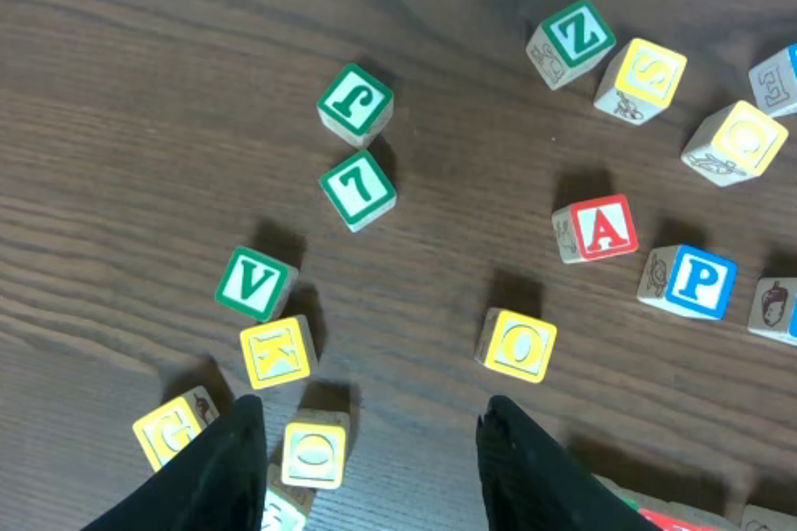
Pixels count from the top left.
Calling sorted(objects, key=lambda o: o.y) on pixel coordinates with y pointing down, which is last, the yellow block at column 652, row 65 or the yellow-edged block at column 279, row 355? The yellow-edged block.
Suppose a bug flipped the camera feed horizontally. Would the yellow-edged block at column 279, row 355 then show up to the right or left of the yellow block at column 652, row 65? Right.
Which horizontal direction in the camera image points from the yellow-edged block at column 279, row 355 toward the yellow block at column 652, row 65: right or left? Right.
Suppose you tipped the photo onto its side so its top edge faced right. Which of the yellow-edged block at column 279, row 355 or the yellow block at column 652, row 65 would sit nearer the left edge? The yellow-edged block.
